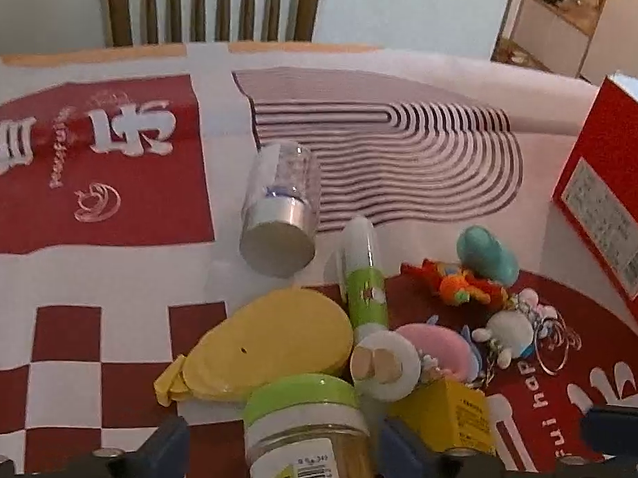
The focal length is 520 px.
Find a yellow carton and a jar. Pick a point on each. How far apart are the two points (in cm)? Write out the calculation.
Yellow carton: at (448, 415), depth ≈ 18.1 cm
Jar: at (283, 187), depth ≈ 26.2 cm
Difference across the image ≈ 11.8 cm
Depth difference = 26.2 - 18.1 = 8.1 cm
Total distance = sqrt(difference across the image^2 + depth difference^2) = sqrt(11.8^2 + 8.1^2) = 14.3 cm
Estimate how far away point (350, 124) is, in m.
0.369
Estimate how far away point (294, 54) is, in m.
0.464
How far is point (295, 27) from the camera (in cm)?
104.0
